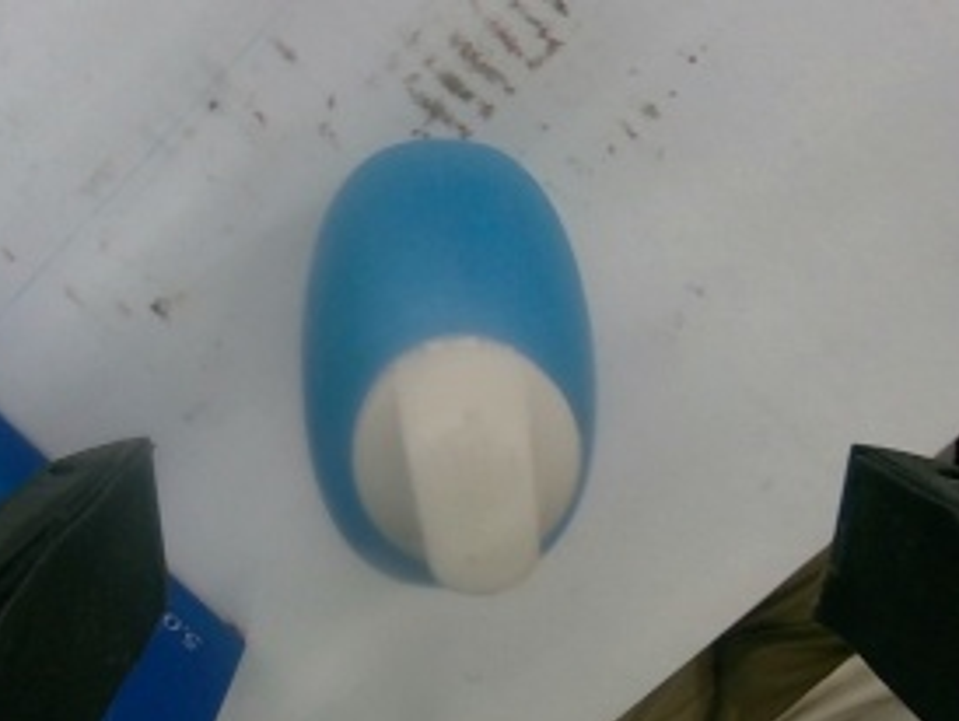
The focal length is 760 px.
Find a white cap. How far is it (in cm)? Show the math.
Location: (463, 428)
Endpoints: (379, 385), (553, 526)
Size in the image = √((553 − 379)² + (526 − 385)²) = 224 px
Physical size ≈ 3.2 cm
Distance from the camera = focal length × physical size ÷ size in the image = 760 × 3.2 ÷ 224 = 10.9 cm
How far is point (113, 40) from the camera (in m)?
0.266
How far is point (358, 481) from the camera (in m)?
0.109
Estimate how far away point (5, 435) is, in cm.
28.4
